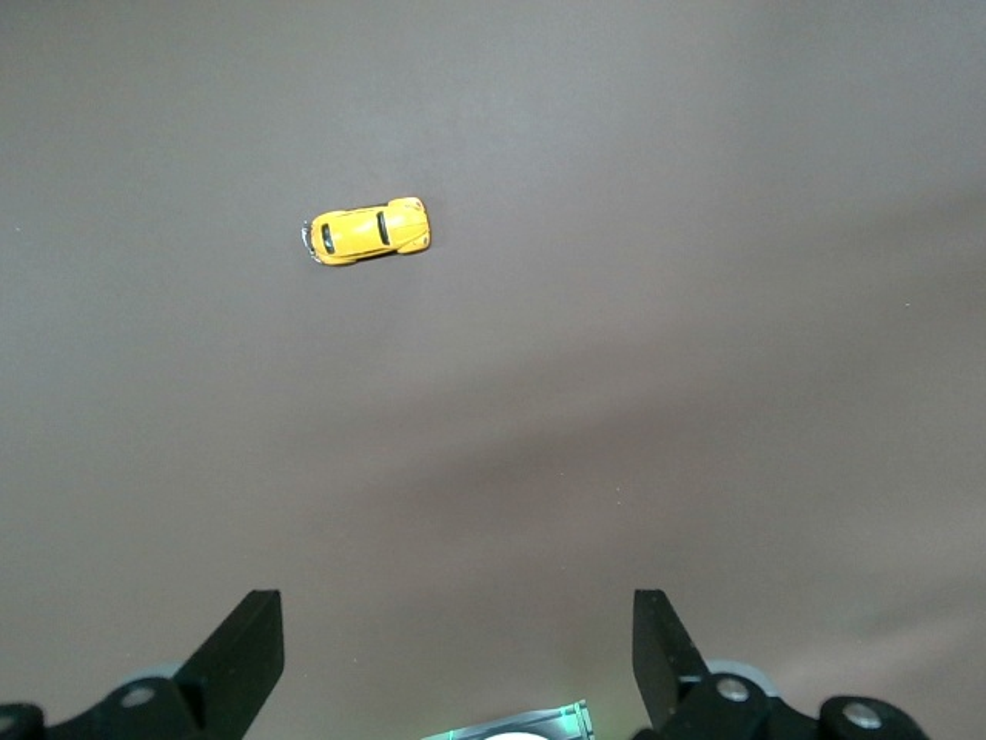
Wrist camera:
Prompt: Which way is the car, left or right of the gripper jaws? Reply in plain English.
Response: The side of the gripper that the car is on is the left.

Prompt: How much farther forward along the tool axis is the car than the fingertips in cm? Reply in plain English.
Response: To be level with the car, the gripper must still advance 37.5 cm.

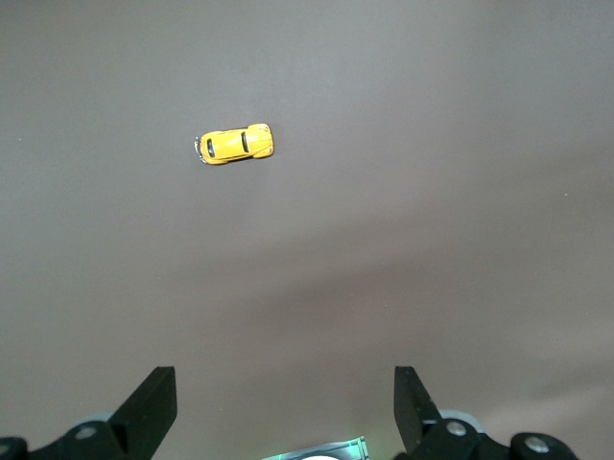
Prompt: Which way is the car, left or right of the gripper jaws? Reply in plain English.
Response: The side of the gripper that the car is on is the left.

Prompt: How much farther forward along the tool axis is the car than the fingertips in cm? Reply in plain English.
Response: To be level with the car, the gripper must still advance 39.2 cm.

